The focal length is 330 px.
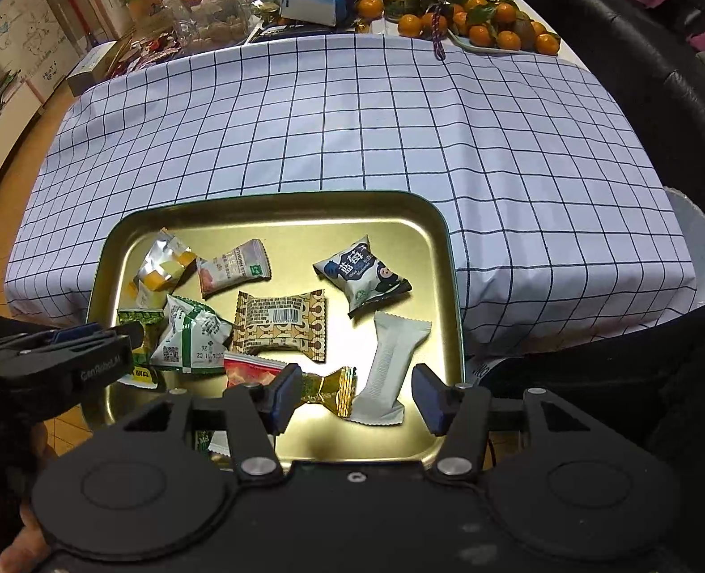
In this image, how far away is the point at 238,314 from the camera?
0.792ft

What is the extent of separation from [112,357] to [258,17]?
0.614 meters

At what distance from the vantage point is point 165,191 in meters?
0.323

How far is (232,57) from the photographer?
0.372m

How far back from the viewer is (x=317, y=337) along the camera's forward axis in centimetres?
23.3

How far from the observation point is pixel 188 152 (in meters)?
0.344

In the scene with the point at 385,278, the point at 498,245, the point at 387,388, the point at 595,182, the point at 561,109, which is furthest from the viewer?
the point at 561,109

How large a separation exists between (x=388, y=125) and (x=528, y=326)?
9.99 inches

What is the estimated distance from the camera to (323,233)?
272 mm

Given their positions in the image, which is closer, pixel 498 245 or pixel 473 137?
pixel 498 245

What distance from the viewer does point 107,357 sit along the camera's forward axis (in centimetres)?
12.3

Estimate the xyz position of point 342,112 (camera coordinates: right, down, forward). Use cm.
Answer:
(-1.2, -19.7, 34.2)

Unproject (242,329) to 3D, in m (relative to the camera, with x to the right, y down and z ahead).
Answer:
(-0.082, 0.032, 0.239)

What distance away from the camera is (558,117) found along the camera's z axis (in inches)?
12.83

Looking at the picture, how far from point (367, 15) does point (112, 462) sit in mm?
593

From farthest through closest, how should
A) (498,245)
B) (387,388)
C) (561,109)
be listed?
(561,109)
(498,245)
(387,388)

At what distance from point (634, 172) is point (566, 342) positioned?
0.238 meters

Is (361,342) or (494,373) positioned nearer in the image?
(361,342)

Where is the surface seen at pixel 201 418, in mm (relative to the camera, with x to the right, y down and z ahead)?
(-41, 35, 79)

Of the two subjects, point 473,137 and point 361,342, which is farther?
point 473,137

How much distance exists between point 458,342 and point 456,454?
0.162 metres

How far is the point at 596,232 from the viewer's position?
263 millimetres

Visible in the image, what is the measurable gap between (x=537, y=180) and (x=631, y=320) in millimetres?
203
